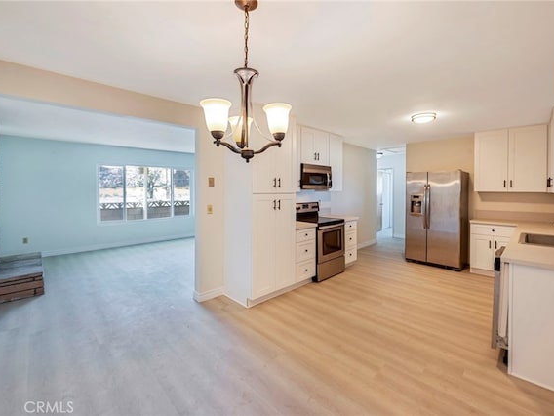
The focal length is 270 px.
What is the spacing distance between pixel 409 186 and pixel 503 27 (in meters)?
3.45

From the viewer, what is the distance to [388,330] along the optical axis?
2.63m

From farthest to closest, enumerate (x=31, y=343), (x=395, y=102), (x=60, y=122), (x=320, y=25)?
(x=60, y=122) → (x=395, y=102) → (x=31, y=343) → (x=320, y=25)

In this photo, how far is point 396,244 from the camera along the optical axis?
6673 mm

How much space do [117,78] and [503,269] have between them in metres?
3.79

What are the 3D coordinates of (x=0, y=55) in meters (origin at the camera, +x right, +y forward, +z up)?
(-2.19, 2.17, 1.21)

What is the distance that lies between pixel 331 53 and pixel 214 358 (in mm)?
2632

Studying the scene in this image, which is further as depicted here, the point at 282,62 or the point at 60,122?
the point at 60,122

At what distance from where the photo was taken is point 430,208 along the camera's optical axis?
4.65m

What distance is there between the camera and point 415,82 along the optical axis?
2540mm

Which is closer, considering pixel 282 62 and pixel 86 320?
pixel 282 62

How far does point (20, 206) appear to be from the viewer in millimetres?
5380

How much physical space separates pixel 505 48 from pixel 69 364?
13.7 ft

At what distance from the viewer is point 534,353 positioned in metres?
1.88

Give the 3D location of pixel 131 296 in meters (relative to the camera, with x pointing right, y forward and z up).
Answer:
(-1.94, 3.59, -1.17)

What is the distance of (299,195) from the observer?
15.6ft

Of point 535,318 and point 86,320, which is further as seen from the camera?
point 86,320

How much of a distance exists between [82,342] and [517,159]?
6208 millimetres

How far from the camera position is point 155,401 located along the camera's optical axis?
180 centimetres

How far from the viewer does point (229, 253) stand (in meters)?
3.51

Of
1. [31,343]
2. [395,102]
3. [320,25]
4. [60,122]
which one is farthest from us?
[60,122]

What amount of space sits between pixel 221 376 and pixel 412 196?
435 centimetres

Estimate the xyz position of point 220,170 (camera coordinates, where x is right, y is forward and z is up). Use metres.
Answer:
(-0.74, 3.54, 0.50)
